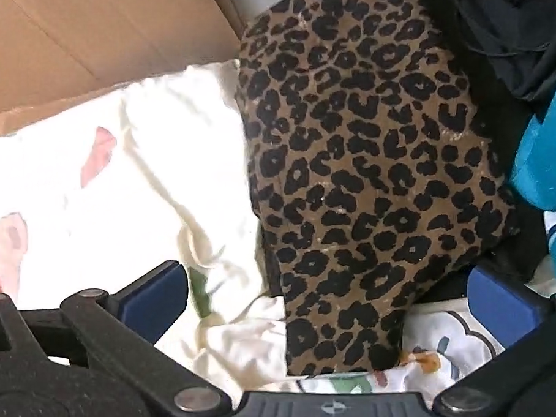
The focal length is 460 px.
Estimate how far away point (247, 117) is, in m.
0.390
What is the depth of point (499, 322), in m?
0.109
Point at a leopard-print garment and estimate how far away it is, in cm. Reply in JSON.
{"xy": [376, 185], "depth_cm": 35.3}
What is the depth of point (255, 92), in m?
0.396
